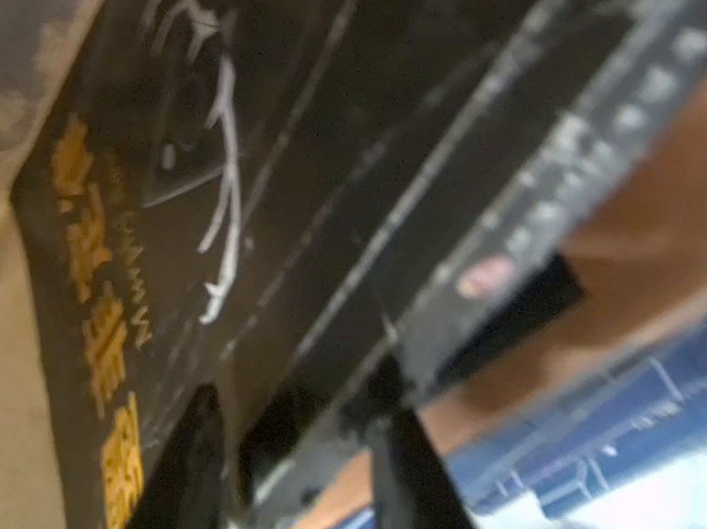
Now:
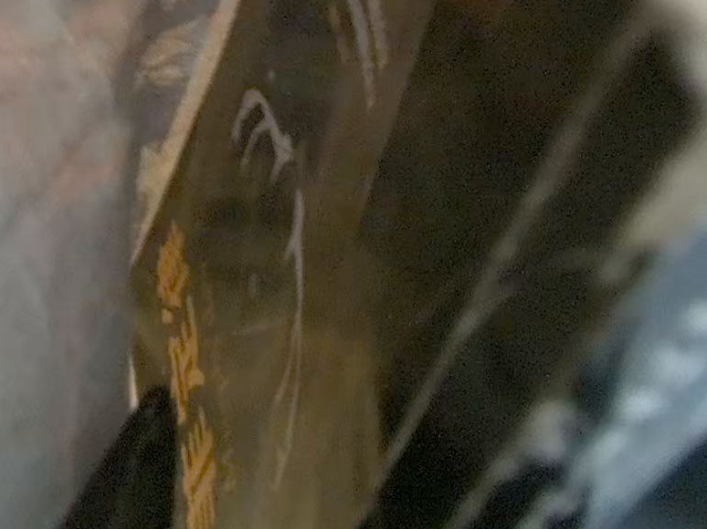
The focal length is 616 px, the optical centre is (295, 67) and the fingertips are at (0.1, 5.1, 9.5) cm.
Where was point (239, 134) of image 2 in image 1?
[151, 20]
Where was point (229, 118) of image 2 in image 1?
[139, 5]
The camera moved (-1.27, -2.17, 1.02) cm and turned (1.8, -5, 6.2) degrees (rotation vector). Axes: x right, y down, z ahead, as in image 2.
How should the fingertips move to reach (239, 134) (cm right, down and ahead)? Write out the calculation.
Same point in image 1: (151, 20)
Lens distortion: small, but non-square pixels can throw off triangulation
Depth ≈ 13.0 cm
Right of the camera = (x - centre x) * depth / focal length = (239 - 295) * 13.0 / 616 = -1.2 cm
Down from the camera = (y - centre y) * depth / focal length = (134 - 67) * 13.0 / 616 = 1.4 cm
Offset = (right, down, depth) - fingertips = (-1.2, 1.4, 13.0) - (0.1, 5.1, 9.5) = (-1.3, -3.7, 3.5) cm
Between the fingers? no
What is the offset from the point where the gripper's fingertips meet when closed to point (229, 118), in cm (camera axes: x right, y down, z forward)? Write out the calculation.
Same point in image 1: (139, 5)
Lens distortion: small, but non-square pixels can throw off triangulation
Depth ≈ 13.9 cm
Right of the camera = (x - centre x) * depth / focal length = (229 - 295) * 13.9 / 616 = -1.5 cm
Down from the camera = (y - centre y) * depth / focal length = (118 - 67) * 13.9 / 616 = 1.2 cm
Offset = (right, down, depth) - fingertips = (-1.5, 1.2, 13.9) - (0.1, 5.1, 9.5) = (-1.6, -3.9, 4.4) cm
Between the fingers? no
